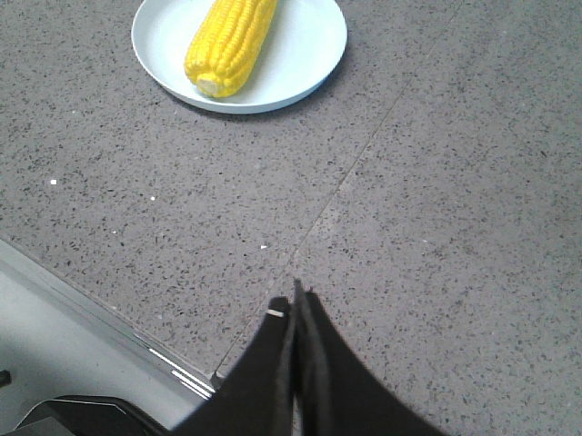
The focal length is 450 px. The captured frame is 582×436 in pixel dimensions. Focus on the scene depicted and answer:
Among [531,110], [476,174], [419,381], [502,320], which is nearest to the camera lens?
[419,381]

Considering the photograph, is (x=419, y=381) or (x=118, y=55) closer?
(x=419, y=381)

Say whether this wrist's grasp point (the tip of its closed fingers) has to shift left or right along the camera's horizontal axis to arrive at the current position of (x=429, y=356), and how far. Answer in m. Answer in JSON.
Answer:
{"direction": "right", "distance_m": 0.083}

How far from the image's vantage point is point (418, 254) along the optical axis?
30.9 centimetres

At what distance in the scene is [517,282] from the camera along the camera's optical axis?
0.991 ft

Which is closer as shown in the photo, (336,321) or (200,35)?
(336,321)

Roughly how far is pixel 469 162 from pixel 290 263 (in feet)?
0.544

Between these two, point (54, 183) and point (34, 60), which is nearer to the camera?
point (54, 183)

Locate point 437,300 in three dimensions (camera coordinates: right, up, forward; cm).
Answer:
(9.7, -6.0, 29.3)

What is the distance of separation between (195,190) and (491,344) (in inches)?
8.71

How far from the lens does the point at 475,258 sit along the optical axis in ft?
1.015

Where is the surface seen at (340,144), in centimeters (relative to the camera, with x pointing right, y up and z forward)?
(4.1, 5.0, 35.4)

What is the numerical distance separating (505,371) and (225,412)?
25.8 centimetres

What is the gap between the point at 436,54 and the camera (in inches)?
16.26

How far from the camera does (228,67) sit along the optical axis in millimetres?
338

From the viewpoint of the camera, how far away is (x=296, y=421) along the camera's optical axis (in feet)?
0.519

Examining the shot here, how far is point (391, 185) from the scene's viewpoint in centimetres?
33.6

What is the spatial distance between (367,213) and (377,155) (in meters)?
0.053

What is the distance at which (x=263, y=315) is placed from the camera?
28.3 cm

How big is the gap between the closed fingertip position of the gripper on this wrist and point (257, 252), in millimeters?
189

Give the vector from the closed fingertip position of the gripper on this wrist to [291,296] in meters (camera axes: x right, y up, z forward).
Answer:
(-0.001, -0.026, 0.172)

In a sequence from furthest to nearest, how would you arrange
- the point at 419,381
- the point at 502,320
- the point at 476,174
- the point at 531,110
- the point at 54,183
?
the point at 531,110, the point at 476,174, the point at 54,183, the point at 502,320, the point at 419,381

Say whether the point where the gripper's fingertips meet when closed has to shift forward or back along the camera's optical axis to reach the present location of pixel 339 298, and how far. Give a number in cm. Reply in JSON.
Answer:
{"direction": "forward", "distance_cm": 17.4}

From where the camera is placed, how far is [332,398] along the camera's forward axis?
0.230 feet

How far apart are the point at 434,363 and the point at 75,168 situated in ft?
0.918

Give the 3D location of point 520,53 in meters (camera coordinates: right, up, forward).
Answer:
(0.216, 0.143, 0.419)
